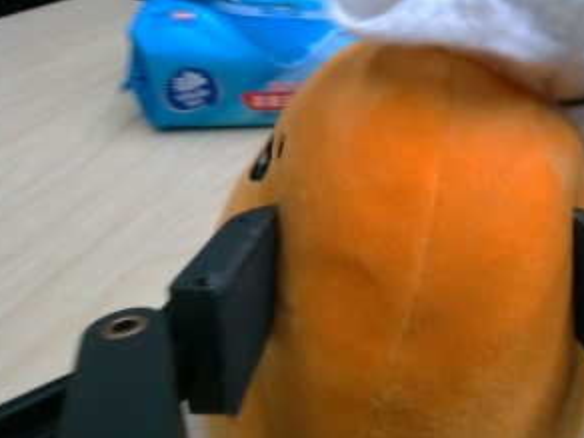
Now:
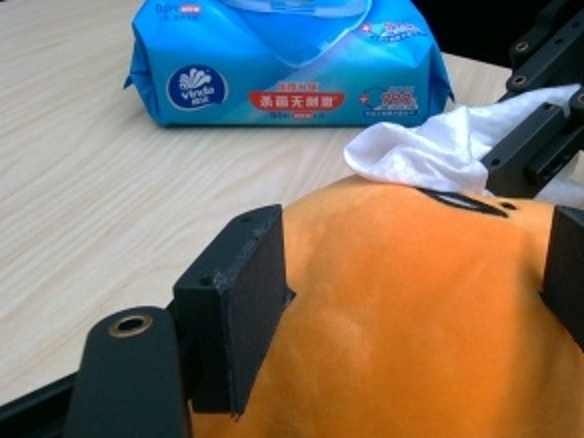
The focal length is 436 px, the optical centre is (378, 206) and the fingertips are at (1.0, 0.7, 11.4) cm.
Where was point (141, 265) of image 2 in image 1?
[143, 255]
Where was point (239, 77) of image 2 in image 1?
[232, 78]
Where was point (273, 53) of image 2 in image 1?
[263, 54]
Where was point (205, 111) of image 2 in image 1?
[200, 112]
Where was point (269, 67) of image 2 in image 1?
[260, 68]
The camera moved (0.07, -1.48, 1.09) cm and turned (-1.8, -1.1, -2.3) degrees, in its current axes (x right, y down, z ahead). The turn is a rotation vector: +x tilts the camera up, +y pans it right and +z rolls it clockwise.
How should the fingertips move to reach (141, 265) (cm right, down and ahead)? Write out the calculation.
Same point in image 1: (143, 255)
Lens distortion: small
Corrected for the turn = (143, 255) rotated by (1.8, 1.1, 2.3) degrees = (153, 232)
Shift in y = 232 - 265 = -33 px
Pixels from centre = 232 - 206 = 26 px
Depth = (focal length × move down - pixels from centre × move ahead) / shift = (436 × (-1.48) - 26 × 1.09) / (-33) = (-645.28 - 28.34) / (-33) = -673.62 / (-33) = 20.4 cm
Right of the camera = (x - centre x) × depth / focal length = (141 - 378) × 20.4 / 436 = -11.1 cm
Down from the camera = (y - centre y) × depth / focal length = (265 - 206) × 20.4 / 436 = 2.8 cm
Offset = (right, down, depth) - fingertips = (-11.1, 2.8, 20.4) - (1.0, 0.7, 11.4) = (-12.1, 2.1, 9.0) cm
Between the fingers? no
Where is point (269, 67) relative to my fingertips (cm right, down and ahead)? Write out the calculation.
Same point in image 1: (260, 68)
Lens distortion: small
Corrected for the turn = (260, 68) rotated by (1.8, 1.1, 2.3) degrees = (274, 49)
Shift in y = 49 - 67 = -18 px
Pixels from centre = 49 - 206 = -157 px
Depth = (focal length × move down - pixels from centre × move ahead) / shift = (436 × (-1.48) - (-157) × 1.09) / (-18) = (-645.28 - (-171.13)) / (-18) = -474.15 / (-18) = 26.3 cm
Right of the camera = (x - centre x) × depth / focal length = (269 - 378) × 26.3 / 436 = -6.6 cm
Down from the camera = (y - centre y) × depth / focal length = (67 - 206) × 26.3 / 436 = -8.4 cm
Offset = (right, down, depth) - fingertips = (-6.6, -8.4, 26.3) - (1.0, 0.7, 11.4) = (-7.6, -9.1, 14.9) cm
Between the fingers? no
